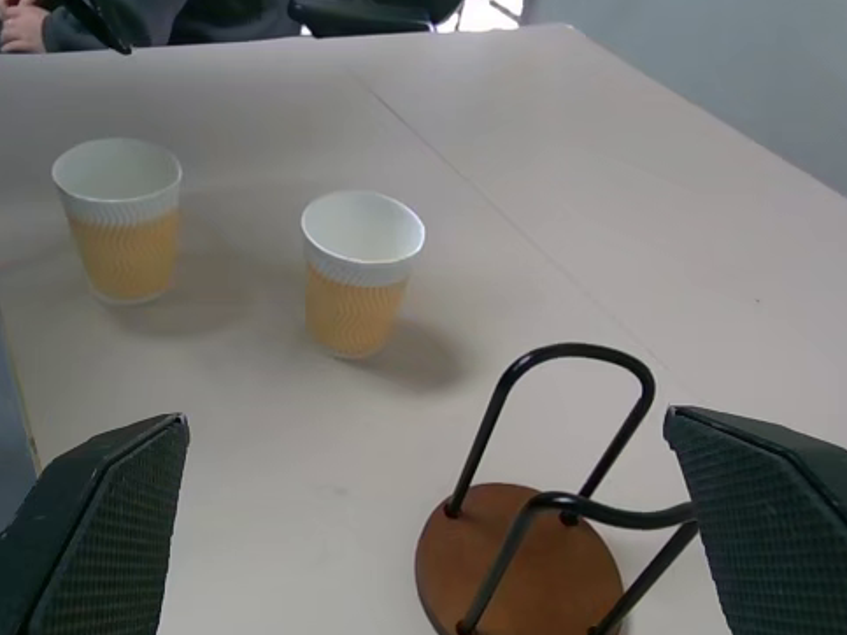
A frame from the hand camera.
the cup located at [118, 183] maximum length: 0.100 m.
